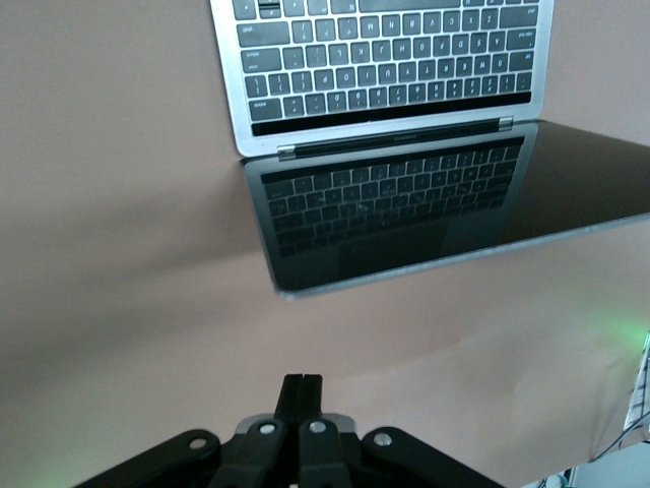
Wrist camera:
how far is the spot at <100, 84> from the spot at <211, 361> in real life
A rough figure will do. Tell me briefly.
~268 millimeters
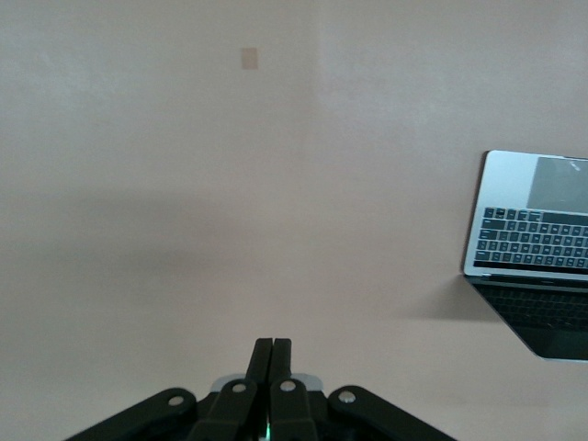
how far is the spot at <333, 293> from the spot at <438, 101> in real life
A rough figure will do. Tell me briefly.
~351 millimeters
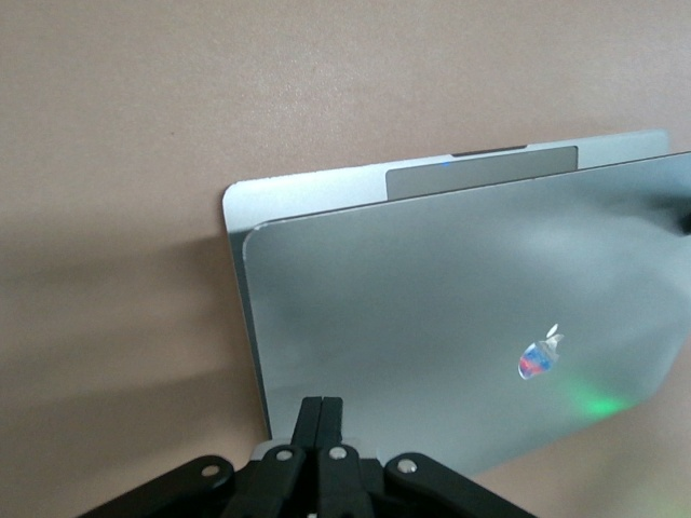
how far is the spot at <486, 354> from the spot at <526, 72> in real life
A rough figure will do. Tell me briefly.
~173 millimeters
